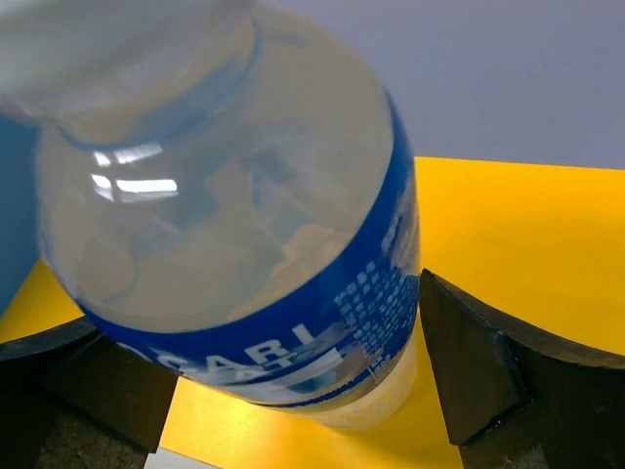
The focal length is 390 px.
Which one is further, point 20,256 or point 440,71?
point 440,71

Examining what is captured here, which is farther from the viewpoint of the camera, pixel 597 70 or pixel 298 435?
pixel 597 70

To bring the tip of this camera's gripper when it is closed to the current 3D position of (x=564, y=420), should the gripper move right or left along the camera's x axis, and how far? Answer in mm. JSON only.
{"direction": "right", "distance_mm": 43}

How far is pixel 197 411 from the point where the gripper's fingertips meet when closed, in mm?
103

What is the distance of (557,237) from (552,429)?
16.2 cm

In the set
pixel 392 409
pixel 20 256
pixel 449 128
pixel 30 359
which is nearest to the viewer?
pixel 30 359

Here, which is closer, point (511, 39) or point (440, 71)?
point (511, 39)

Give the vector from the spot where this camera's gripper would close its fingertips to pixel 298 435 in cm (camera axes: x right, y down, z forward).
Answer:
(-0.5, 7.7, 3.0)

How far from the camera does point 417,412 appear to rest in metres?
0.173

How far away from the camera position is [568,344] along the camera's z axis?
0.078 m

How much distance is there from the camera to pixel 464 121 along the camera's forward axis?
0.334m

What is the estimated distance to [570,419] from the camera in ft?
0.188

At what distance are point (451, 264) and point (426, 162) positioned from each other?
0.070 meters

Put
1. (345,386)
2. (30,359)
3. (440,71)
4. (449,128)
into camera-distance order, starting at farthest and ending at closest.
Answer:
(449,128)
(440,71)
(345,386)
(30,359)

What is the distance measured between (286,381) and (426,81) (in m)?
0.304

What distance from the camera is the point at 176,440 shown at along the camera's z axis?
190mm

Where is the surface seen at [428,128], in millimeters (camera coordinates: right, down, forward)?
(99, -95, 349)

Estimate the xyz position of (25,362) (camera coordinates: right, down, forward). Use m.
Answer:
(-0.051, 0.022, 0.065)

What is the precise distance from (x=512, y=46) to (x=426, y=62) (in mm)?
62

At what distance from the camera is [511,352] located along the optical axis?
0.075m

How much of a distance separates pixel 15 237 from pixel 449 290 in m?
0.282

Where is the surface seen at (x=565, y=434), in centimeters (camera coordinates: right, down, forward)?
(3.9, 3.2, 6.0)

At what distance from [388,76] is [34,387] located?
0.322 meters

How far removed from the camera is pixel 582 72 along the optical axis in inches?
10.96

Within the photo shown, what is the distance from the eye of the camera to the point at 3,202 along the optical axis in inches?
9.67

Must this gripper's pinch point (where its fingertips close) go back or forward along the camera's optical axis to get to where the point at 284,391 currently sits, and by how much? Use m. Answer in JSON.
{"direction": "back", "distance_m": 0.071}

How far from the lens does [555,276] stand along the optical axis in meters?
0.188
